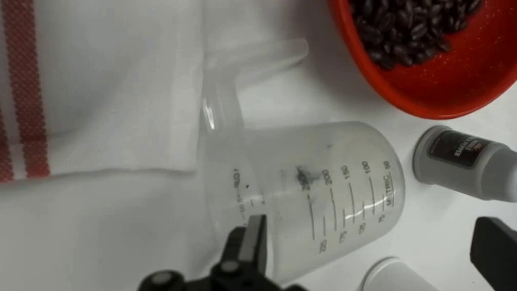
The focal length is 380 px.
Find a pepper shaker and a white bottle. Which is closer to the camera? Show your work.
Pepper shaker: at (473, 162), depth ≈ 24.4 cm
White bottle: at (405, 289), depth ≈ 27.9 cm
Depths: 24.4 < 27.9
Closer to the camera: pepper shaker
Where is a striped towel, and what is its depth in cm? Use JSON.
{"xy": [94, 88], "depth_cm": 16.6}
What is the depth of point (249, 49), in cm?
20.1
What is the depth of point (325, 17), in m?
0.214
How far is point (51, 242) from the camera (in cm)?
18.8
